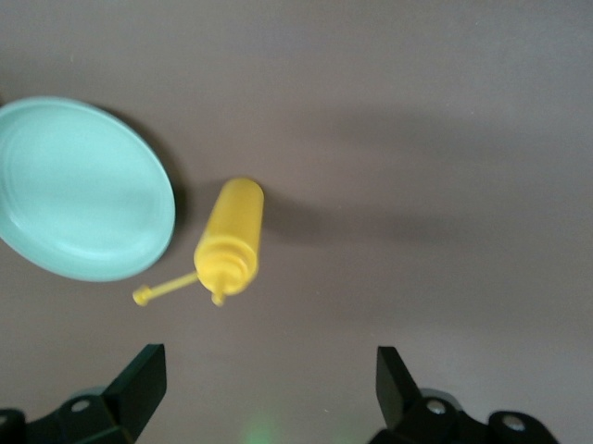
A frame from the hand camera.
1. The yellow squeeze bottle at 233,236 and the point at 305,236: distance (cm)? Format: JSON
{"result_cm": 15.6}
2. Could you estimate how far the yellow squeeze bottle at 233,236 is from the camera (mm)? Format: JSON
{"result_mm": 275}
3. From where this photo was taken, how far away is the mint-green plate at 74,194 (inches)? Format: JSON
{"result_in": 15.3}
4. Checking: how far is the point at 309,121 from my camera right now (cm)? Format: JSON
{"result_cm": 36.3}
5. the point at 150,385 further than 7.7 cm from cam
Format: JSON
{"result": true}
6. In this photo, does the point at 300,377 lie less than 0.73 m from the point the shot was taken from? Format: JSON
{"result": true}
